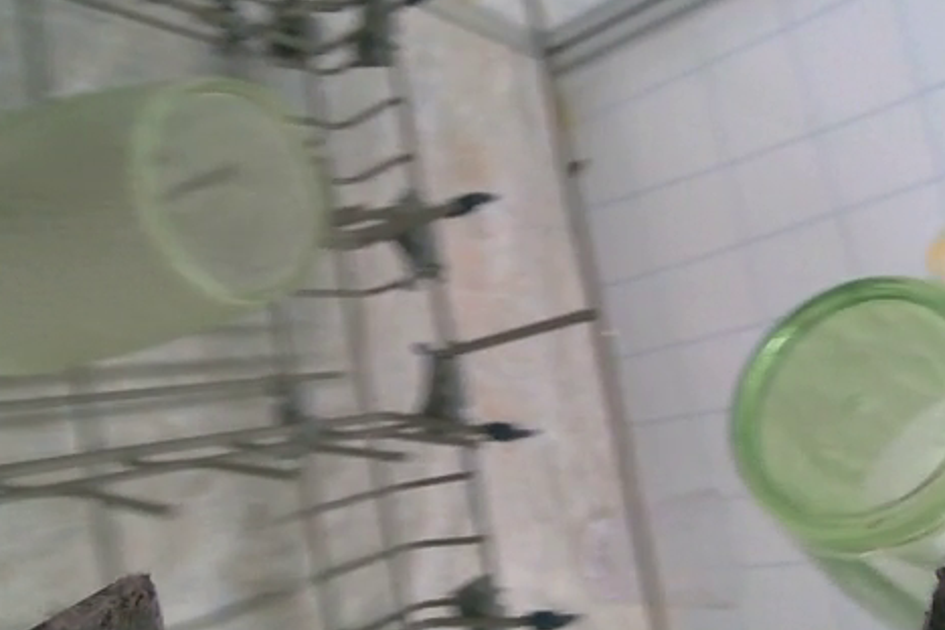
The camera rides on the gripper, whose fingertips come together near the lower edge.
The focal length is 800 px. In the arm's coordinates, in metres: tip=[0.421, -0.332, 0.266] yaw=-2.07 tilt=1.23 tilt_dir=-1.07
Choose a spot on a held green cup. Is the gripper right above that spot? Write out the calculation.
Held green cup: pixel (901, 422)
Spot straight below the gripper: left of the picture
Gap right in the picture: about 0.088 m
Gap up in the picture: about 0.045 m
Picture right, in the arm's axes = (cos(yaw), sin(yaw)) = (cos(-2.07), sin(-2.07)) = (-0.479, -0.878)
Picture up, in the arm's axes = (-sin(yaw), cos(yaw)) = (0.878, -0.479)
Move = gap right * picture right + gap up * picture up = 0.088 * (-0.479, -0.878) + 0.045 * (0.878, -0.479) = (-0.003, -0.099) m
Target = tip + move = (0.421, -0.332) + (-0.003, -0.099) = (0.418, -0.431) m
Distance to move = sqrt((-0.003)^2 + (-0.099)^2) = 0.099 m
Lined up (within 0.02 m)? 0.099 >= 0.02, so no
